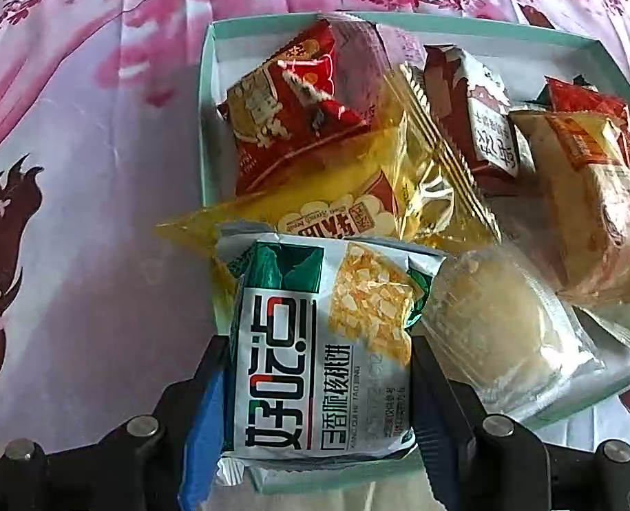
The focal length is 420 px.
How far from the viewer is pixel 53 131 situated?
20.6cm

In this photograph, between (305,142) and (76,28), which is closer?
(305,142)

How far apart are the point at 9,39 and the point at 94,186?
180 millimetres

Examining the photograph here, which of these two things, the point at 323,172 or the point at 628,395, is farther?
the point at 628,395

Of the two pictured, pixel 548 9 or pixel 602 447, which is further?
pixel 548 9

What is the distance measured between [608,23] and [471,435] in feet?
1.456

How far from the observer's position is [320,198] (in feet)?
0.423

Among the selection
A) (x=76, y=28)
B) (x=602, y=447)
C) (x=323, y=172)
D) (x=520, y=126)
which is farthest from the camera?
(x=76, y=28)

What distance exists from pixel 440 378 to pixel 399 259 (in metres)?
0.035

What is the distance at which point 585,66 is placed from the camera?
0.256 meters

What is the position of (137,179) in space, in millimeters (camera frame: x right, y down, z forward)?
(-91, -38, 200)

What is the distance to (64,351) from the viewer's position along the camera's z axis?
16.8cm

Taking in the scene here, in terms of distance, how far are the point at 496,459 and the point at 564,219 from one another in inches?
4.83

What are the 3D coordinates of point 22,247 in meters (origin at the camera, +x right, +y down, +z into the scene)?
(-0.151, -0.002, 0.181)

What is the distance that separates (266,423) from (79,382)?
116 millimetres

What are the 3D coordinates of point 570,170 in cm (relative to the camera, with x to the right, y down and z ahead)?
(10.9, -3.5, 15.4)

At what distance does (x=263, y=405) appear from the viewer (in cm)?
10.0

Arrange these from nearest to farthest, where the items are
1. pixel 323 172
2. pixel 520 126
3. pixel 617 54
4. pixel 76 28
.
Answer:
1. pixel 323 172
2. pixel 520 126
3. pixel 76 28
4. pixel 617 54

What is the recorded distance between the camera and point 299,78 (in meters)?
0.158

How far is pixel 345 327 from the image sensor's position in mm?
106

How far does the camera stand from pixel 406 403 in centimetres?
10.4

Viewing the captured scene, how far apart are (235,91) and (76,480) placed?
0.155 meters

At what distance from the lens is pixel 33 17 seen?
0.783 feet
